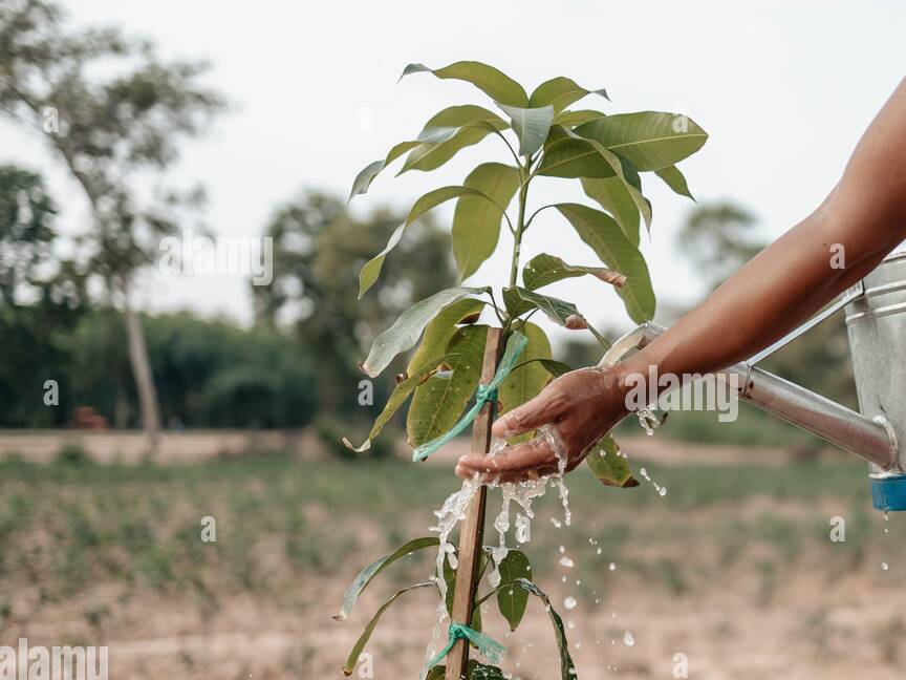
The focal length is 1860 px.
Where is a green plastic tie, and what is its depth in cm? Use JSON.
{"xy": [477, 398], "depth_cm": 173.3}
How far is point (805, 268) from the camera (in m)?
1.521
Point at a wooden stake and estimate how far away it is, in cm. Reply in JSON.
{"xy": [462, 614], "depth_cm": 176.0}
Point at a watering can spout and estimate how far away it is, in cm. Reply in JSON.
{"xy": [789, 404], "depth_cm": 177.1}
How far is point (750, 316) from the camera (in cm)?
153.2
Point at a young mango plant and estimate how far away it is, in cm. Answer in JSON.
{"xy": [522, 339], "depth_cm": 175.7}
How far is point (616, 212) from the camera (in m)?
1.908
